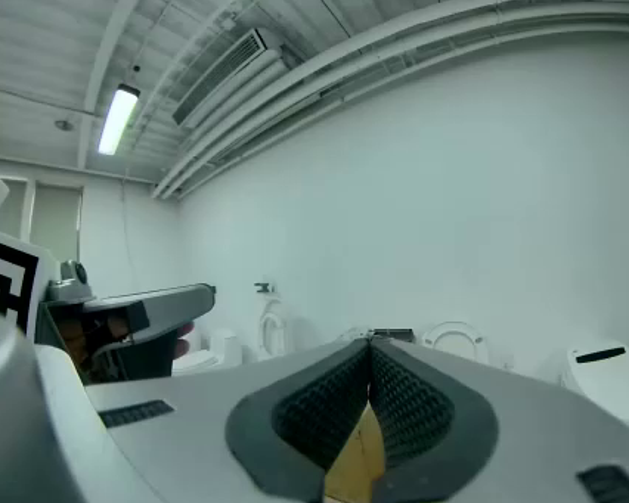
(1) Of pixel [223, 350] and pixel [194, 272], which lies nearer to the camera?
Solution: Looks like pixel [223, 350].
(2) Order pixel [310, 78] and pixel [220, 291] by distance to the camera: which is closest?
Solution: Pixel [310, 78] is nearer.
(3) what is distance of pixel [516, 286] to the camera
Report lengths in feet.
Solution: I'd say 3.3ft.
(4) Which one is closer up, pixel [200, 179] or pixel [358, 199]?
Solution: Pixel [358, 199] is closer.
